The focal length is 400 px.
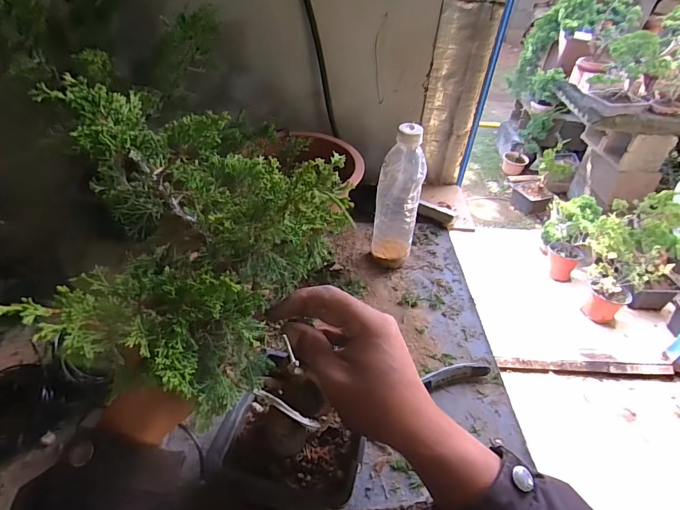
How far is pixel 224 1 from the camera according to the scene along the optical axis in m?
0.643

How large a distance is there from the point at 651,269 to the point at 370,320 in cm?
148.0

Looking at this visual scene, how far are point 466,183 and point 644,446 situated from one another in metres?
1.447

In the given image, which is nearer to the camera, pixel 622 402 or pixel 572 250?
pixel 622 402

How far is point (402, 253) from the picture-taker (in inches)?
23.46

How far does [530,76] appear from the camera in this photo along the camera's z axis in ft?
7.749

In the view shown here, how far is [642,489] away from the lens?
1075 mm

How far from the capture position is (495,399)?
0.448 metres

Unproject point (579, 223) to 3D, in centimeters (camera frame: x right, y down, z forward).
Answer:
(88.4, -11.6, 146.2)

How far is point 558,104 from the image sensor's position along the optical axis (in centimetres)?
224.1

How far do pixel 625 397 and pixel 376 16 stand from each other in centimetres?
119.3

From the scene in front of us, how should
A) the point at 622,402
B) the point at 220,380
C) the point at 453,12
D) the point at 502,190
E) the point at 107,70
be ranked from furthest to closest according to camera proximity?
1. the point at 502,190
2. the point at 622,402
3. the point at 453,12
4. the point at 107,70
5. the point at 220,380

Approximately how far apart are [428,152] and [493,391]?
48.4cm

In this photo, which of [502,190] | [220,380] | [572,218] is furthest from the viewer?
[502,190]

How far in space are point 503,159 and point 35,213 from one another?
242.1 centimetres

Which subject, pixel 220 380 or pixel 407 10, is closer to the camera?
pixel 220 380

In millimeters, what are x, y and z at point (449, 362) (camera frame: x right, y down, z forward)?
(132, 130, 479)

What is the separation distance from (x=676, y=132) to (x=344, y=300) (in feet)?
7.264

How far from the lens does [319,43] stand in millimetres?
657

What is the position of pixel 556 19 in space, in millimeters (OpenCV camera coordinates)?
(1225, -1331, 2247)

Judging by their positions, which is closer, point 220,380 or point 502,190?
point 220,380

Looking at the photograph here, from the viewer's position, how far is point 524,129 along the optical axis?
2295mm

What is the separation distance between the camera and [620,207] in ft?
4.961
